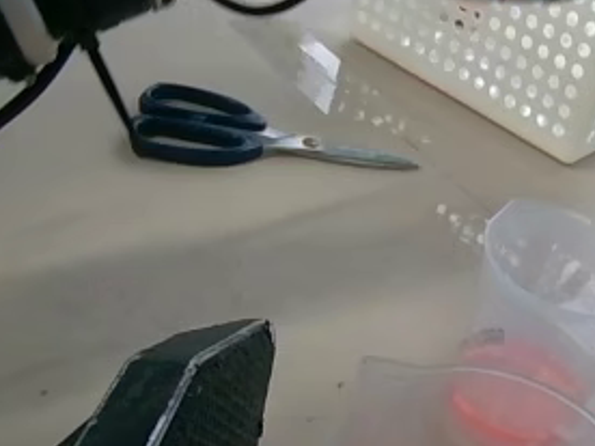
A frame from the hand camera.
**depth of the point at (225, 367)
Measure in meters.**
The distance from the camera to the point at (225, 367) comes out to 0.088 meters.

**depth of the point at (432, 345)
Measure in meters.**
The distance from the camera to the point at (432, 345) comes out to 0.400 meters.

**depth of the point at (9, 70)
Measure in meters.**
The distance from the camera to the point at (9, 70) comes out to 0.322 meters.

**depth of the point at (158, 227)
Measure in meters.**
The distance from the camera to the point at (158, 227) comes out to 0.453 meters.

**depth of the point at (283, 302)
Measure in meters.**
The distance from the camera to the point at (283, 302) comes out to 0.414 meters.

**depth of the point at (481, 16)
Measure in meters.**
The distance from the camera to the point at (481, 16) comes out to 0.567 meters.

